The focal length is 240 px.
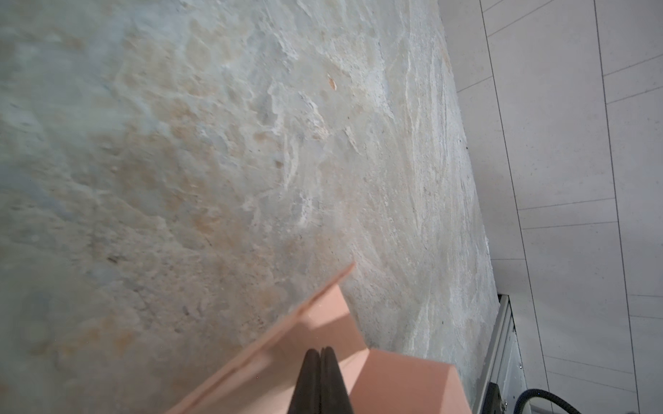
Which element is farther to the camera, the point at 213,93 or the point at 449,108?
the point at 449,108

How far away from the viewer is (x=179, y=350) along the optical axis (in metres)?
0.096

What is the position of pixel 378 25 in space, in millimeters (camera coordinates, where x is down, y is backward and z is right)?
(-174, -264, 48)

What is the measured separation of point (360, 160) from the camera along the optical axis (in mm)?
209

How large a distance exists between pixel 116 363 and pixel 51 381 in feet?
0.054

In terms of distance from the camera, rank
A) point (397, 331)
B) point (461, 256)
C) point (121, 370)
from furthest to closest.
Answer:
point (461, 256), point (397, 331), point (121, 370)

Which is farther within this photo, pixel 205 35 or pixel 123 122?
pixel 205 35

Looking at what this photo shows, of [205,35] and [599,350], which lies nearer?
[205,35]

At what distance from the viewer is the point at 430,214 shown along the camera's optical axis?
30.0 centimetres

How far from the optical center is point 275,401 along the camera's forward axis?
0.325ft

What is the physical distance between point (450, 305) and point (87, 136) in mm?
361

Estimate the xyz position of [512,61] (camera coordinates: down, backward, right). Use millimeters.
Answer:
(-230, -444, 306)

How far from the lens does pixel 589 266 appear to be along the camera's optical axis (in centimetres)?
45.2

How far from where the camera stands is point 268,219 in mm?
137

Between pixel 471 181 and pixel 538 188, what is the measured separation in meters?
0.133

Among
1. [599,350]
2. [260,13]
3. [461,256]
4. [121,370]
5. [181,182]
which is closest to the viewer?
[121,370]

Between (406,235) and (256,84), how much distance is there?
18.8 centimetres

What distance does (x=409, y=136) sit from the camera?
28.5cm

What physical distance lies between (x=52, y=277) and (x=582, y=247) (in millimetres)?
658

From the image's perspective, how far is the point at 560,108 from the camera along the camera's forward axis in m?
0.424

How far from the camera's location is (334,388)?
2.68 inches

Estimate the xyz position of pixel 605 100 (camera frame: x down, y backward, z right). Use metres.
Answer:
(-0.147, -0.394, 0.407)

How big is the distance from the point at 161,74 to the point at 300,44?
100 millimetres
